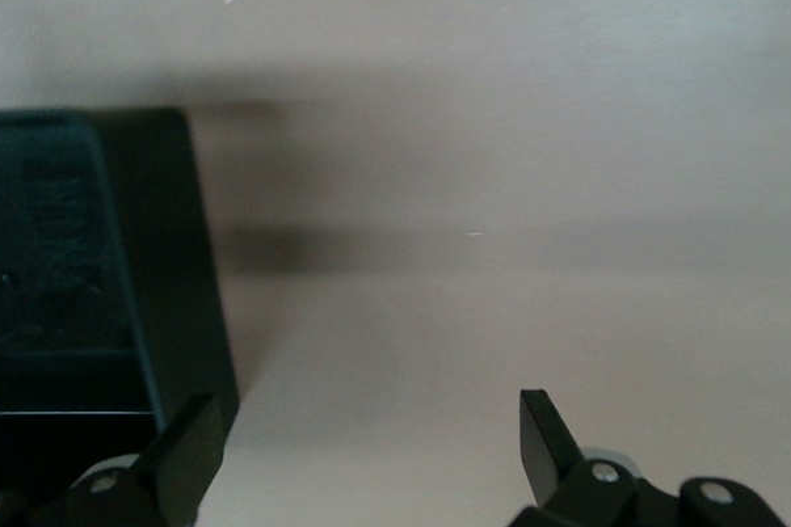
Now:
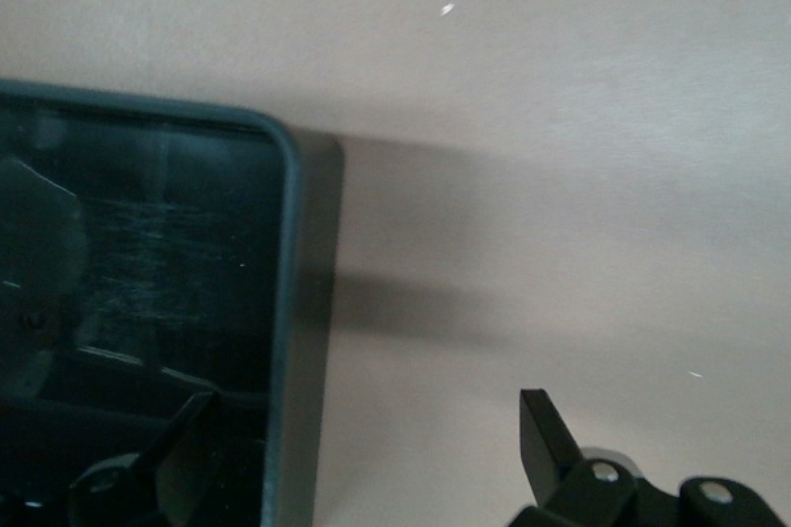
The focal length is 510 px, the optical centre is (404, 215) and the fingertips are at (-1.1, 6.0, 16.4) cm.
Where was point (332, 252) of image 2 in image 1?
[196, 210]
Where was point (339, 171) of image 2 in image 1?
[181, 137]
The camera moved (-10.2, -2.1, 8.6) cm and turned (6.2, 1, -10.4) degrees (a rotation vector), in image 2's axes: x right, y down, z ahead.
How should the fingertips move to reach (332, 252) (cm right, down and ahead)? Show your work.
Match in image 1: (196, 210)
Lens distortion: small
With the camera's turn undone = (196, 210) rotated by (-6.2, -1, 10.4) degrees = (185, 227)
Shift in x = 185 - 332 = -147 px
Pixels from centre = 185 - 404 = -219 px
Depth = (focal length · move right - pixels from centre · move ahead) / shift = (510 · (-10.2) - (-219) · 8.6) / (-147) = (-5202 - (-1883.4)) / (-147) = -3318.6 / (-147) = 22.6 cm
Right of the camera = (x - centre x) · depth / focal length = (332 - 404) · 22.6 / 510 = -3.2 cm
Down from the camera = (y - centre y) · depth / focal length = (252 - 215) · 22.6 / 510 = 1.6 cm
From the fingertips = (right, down, depth) - fingertips = (-3.2, 1.6, 22.6) - (-1.1, 6.0, 16.4) = (-2.1, -4.4, 6.2) cm
Between the fingers? no
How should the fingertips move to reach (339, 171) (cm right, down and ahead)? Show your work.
Match in image 1: (181, 137)
Lens distortion: small
With the camera's turn undone = (181, 137) rotated by (-6.2, -1, 10.4) degrees = (186, 153)
Shift in x = 186 - 339 = -153 px
Pixels from centre = 186 - 404 = -218 px
Depth = (focal length · move right - pixels from centre · move ahead) / shift = (510 · (-10.2) - (-218) · 8.6) / (-153) = (-5202 - (-1874.8)) / (-153) = -3327.2 / (-153) = 21.7 cm
Right of the camera = (x - centre x) · depth / focal length = (339 - 404) · 21.7 / 510 = -2.8 cm
Down from the camera = (y - centre y) · depth / focal length = (171 - 215) · 21.7 / 510 = -1.9 cm
From the fingertips = (right, down, depth) - fingertips = (-2.8, -1.9, 21.7) - (-1.1, 6.0, 16.4) = (-1.7, -7.9, 5.3) cm
Between the fingers? no
